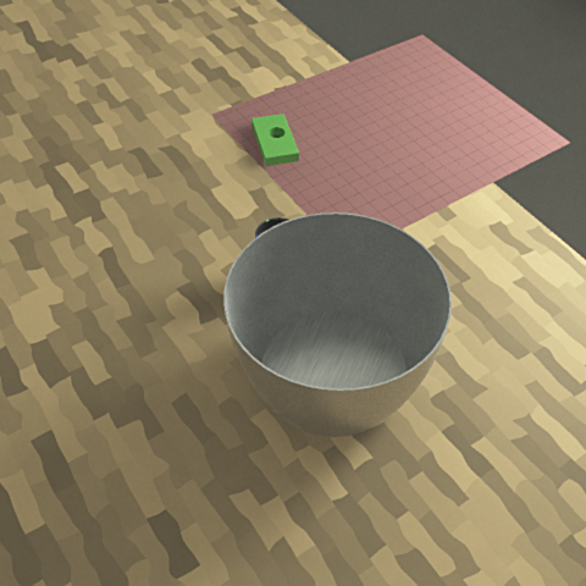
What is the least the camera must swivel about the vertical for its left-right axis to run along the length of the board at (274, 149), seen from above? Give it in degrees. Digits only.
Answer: 76
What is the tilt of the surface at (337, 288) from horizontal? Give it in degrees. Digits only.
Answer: 72
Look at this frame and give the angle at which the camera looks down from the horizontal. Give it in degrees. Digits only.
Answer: 51
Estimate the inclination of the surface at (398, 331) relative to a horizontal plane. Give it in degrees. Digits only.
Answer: 70
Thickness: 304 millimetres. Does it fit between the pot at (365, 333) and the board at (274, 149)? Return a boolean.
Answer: False
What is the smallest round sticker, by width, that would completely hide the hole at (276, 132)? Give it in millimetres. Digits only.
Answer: 19
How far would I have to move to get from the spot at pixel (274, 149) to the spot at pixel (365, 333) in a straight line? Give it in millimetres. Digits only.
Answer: 264
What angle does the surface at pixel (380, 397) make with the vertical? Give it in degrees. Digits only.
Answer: 4
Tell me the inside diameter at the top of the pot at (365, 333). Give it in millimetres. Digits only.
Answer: 169
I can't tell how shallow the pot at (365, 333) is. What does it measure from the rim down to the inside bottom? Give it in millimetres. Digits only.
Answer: 106
